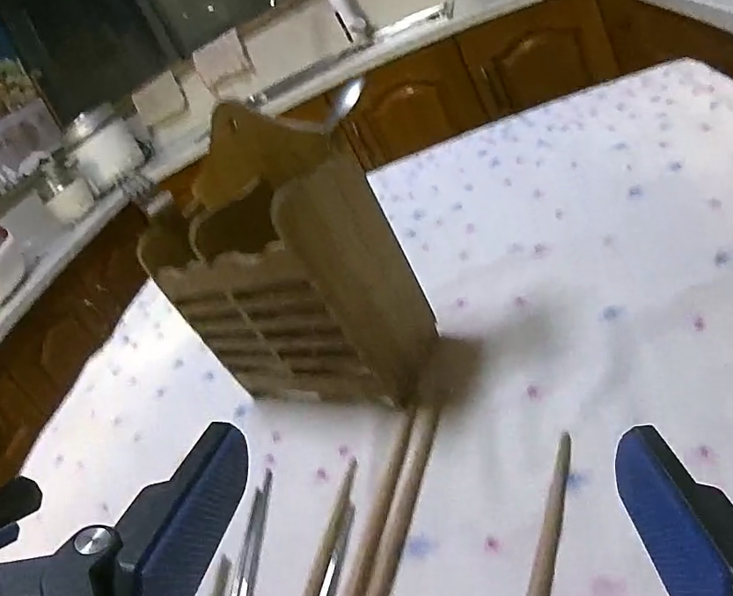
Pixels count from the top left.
What's the z-distance of point <246, 81> from the camera? Use centimetres. Just the number. 182.0
Estimate the distance that separates point <278, 582> and point <310, 181>. Use centimetres. Just the number. 19.6
Which is closer: point <536, 472>, point <407, 474>? point <536, 472>
Checking: how far is point <501, 143> from point <536, 472>? Use centimetres. Just the number. 39.1
